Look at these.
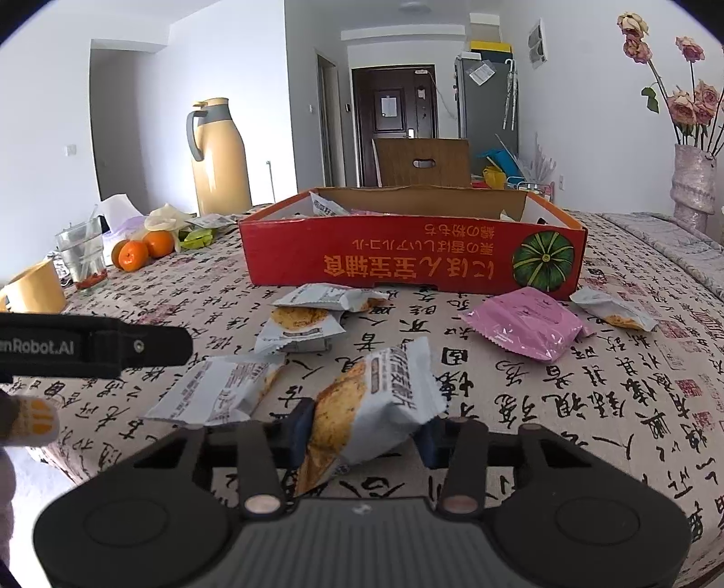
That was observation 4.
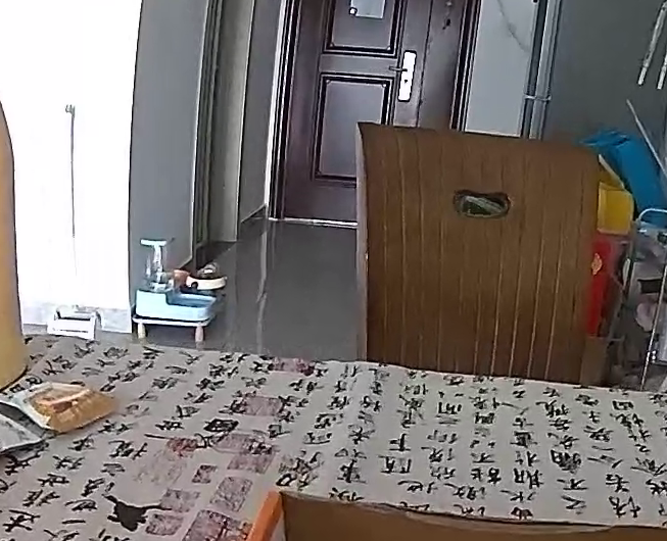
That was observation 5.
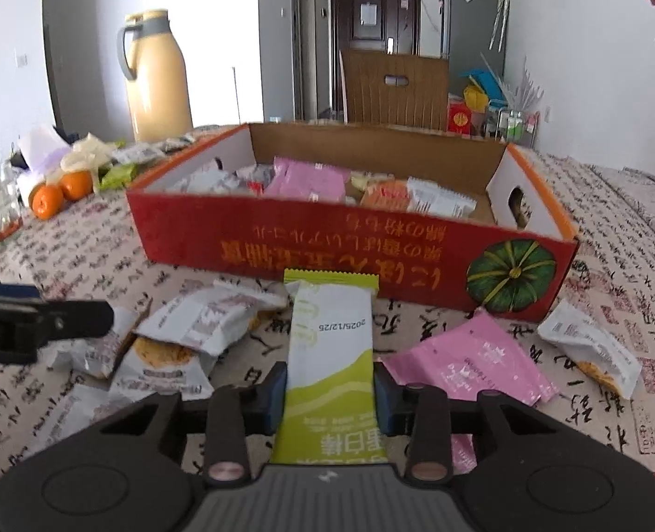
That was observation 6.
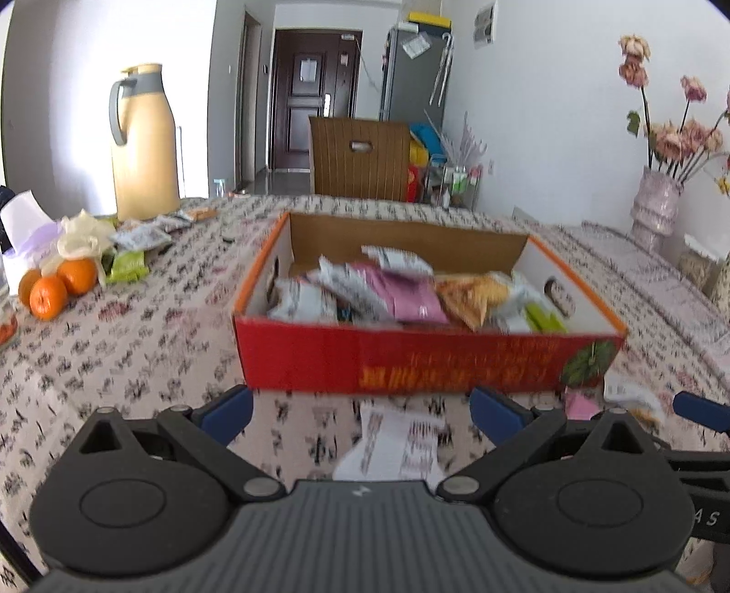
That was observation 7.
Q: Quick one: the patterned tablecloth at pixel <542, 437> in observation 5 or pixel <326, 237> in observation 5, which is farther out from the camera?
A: pixel <326, 237> in observation 5
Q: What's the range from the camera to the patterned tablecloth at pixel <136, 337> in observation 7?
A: 27.8 cm
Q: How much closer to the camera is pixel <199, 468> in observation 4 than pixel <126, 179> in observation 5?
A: 261.9 cm
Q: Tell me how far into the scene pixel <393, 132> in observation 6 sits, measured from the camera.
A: 37.6 cm
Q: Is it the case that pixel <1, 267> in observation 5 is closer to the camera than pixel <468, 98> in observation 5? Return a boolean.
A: true
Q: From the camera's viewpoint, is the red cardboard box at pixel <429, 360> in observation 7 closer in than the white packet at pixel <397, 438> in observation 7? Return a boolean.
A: false
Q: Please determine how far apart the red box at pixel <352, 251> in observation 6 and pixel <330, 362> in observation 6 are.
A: 9.3 cm
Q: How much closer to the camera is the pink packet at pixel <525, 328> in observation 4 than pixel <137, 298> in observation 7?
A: 13.5 cm
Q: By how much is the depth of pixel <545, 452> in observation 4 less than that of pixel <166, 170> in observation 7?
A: 46.0 cm
